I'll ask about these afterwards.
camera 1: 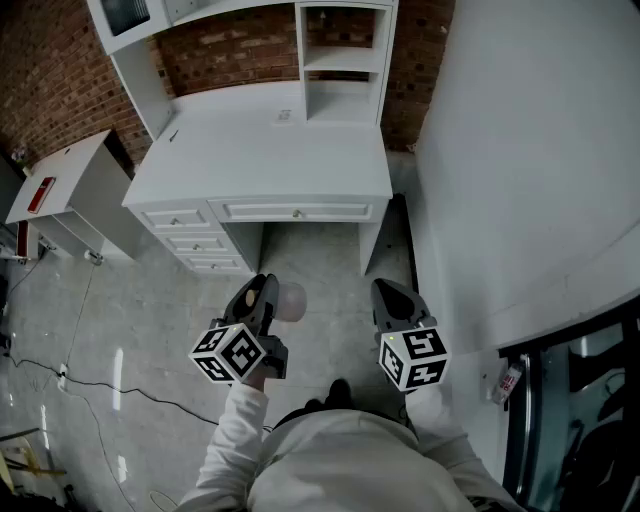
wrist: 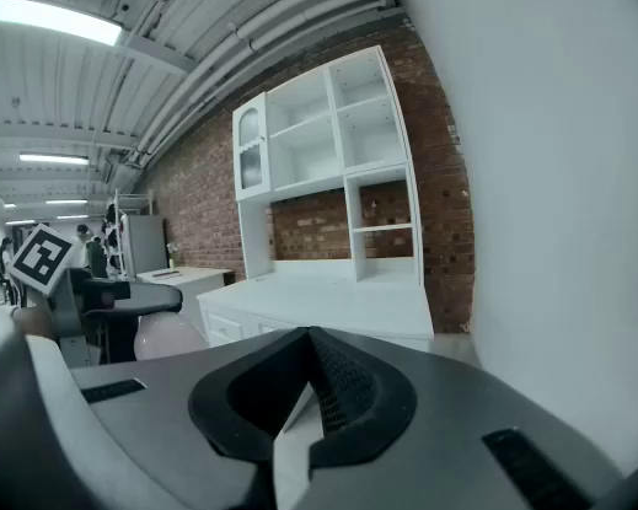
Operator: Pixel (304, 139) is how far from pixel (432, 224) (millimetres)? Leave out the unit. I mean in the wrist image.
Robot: 882
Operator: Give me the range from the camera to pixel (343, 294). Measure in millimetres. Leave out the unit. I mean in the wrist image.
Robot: 770
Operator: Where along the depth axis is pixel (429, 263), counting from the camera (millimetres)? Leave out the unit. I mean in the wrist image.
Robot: 956
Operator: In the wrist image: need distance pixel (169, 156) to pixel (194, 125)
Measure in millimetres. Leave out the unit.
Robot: 817
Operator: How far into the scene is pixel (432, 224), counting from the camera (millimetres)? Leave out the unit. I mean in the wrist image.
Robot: 914
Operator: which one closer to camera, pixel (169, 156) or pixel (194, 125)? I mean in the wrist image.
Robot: pixel (194, 125)
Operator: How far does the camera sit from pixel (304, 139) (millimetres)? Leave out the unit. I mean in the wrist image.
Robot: 972
